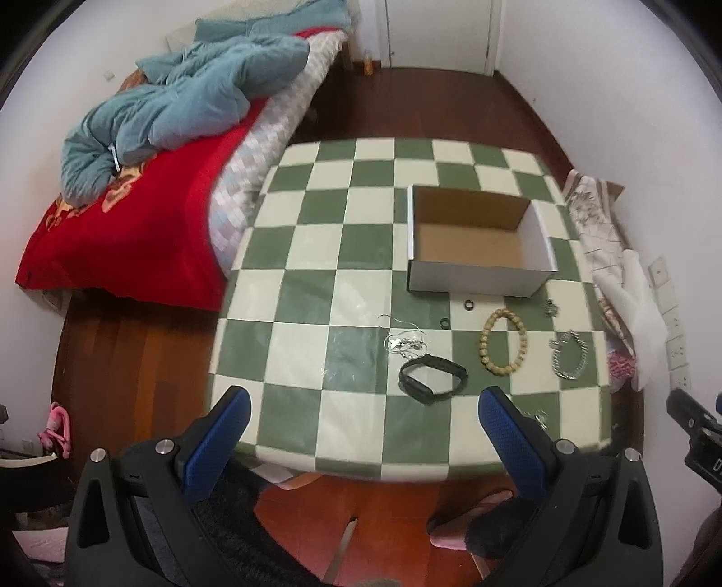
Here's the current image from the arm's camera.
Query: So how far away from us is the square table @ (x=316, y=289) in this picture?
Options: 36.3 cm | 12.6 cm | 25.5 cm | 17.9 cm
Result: 36.3 cm
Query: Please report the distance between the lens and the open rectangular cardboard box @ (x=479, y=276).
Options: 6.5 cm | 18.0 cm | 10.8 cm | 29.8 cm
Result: 29.8 cm
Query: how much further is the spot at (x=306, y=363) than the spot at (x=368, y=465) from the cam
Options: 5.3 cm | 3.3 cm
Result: 5.3 cm
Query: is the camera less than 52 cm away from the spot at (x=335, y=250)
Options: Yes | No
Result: Yes
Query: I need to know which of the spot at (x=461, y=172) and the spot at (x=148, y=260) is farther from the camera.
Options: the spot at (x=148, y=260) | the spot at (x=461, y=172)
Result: the spot at (x=148, y=260)
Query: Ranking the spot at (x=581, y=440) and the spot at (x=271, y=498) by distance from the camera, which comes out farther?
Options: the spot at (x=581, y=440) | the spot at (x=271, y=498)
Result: the spot at (x=271, y=498)
